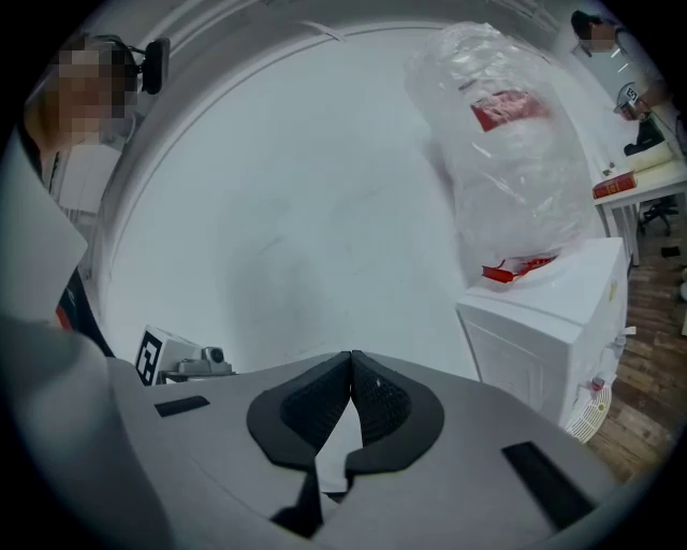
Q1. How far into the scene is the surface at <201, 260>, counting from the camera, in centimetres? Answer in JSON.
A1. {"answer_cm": 42.5}

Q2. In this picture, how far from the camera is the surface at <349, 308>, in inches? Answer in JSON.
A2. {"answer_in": 14.8}

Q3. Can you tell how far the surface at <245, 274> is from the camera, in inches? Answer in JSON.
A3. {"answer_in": 15.9}

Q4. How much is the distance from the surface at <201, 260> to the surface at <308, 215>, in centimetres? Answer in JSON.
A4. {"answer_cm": 40.2}

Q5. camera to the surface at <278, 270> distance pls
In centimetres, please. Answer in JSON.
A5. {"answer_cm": 39.3}

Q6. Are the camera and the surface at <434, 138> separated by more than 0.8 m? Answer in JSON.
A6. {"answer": false}

